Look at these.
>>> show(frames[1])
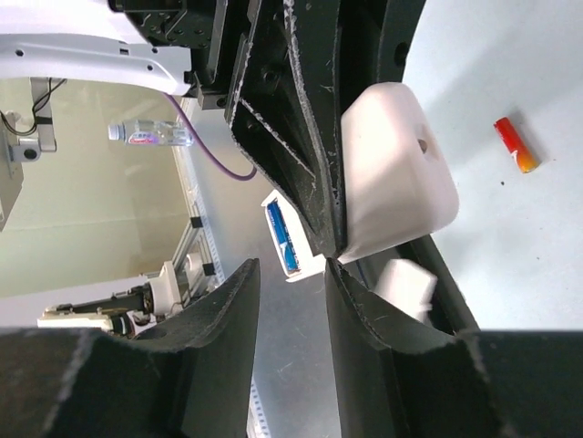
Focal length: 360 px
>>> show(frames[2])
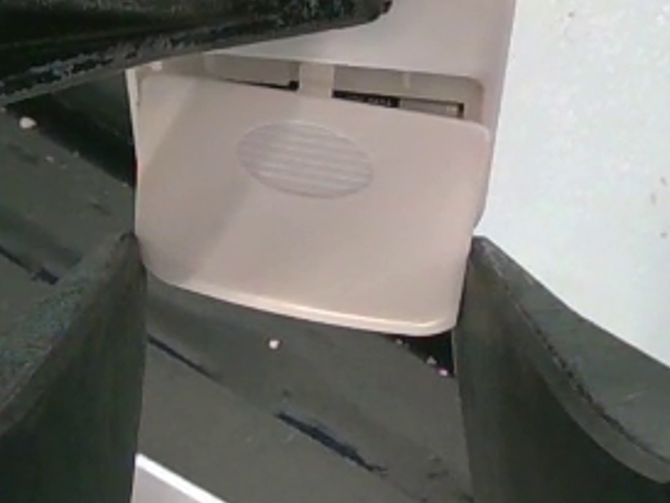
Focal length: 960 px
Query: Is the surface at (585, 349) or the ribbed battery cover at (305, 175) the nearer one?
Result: the surface at (585, 349)
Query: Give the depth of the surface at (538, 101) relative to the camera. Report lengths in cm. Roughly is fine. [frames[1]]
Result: roughly 24 centimeters
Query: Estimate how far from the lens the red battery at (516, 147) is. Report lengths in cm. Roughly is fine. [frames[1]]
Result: roughly 25 centimeters
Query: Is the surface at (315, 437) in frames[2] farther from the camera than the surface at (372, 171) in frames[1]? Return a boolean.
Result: true
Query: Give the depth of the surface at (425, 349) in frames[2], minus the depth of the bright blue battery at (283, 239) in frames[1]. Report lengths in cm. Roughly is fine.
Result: 17 centimeters
